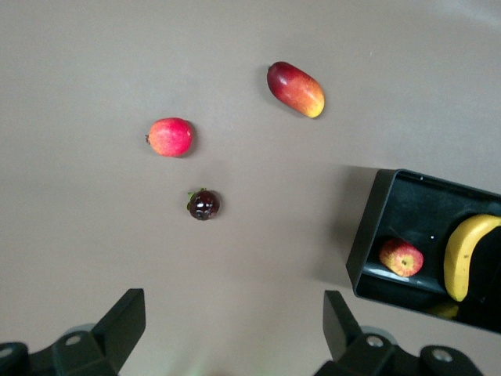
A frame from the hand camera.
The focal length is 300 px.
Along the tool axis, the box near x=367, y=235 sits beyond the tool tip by 383 millimetres.
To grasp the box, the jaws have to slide right.
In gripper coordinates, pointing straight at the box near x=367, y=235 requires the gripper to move down.
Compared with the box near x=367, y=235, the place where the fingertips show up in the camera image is lower.
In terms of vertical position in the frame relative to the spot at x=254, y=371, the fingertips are further up.
